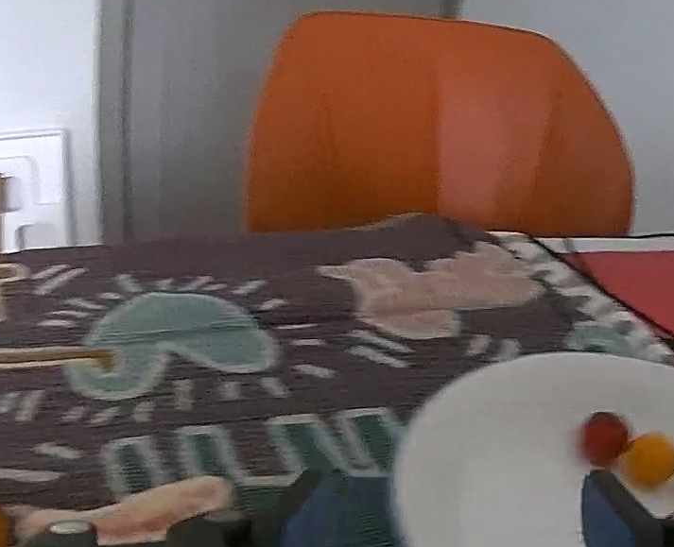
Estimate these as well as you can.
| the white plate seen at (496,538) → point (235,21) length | 1521 mm |
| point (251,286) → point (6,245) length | 1375 mm |
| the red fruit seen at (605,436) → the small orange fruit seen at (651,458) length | 25 mm |
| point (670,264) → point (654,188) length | 596 mm |
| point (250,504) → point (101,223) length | 1518 mm |
